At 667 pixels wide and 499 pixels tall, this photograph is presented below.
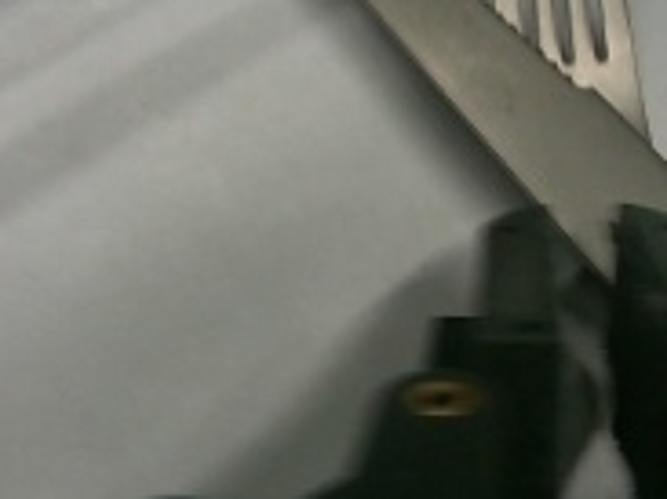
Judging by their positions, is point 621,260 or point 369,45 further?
point 369,45

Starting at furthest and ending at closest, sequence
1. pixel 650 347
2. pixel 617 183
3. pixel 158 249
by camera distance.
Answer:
pixel 158 249 > pixel 617 183 > pixel 650 347

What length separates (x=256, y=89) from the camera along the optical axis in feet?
0.427

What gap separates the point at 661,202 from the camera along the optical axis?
0.098 metres

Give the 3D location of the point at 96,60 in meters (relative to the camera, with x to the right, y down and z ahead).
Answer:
(-0.035, -0.029, 0.133)

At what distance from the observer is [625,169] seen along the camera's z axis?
9.9 centimetres

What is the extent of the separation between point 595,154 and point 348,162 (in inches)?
1.57

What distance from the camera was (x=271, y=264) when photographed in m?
0.118

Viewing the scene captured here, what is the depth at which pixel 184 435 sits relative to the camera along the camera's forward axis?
0.109m

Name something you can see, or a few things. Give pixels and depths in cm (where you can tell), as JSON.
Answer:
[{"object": "serrated table knife", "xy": [461, 38], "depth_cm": 10.8}, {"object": "fork", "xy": [603, 71]}]

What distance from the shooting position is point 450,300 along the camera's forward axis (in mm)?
115

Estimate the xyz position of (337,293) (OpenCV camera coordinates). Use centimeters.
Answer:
(0.1, 0.6, 11.6)

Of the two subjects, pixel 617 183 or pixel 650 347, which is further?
pixel 617 183

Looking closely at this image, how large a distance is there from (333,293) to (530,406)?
4.7 cm

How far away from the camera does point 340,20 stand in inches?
5.32

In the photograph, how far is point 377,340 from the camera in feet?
0.371

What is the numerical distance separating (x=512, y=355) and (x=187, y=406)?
0.170 ft
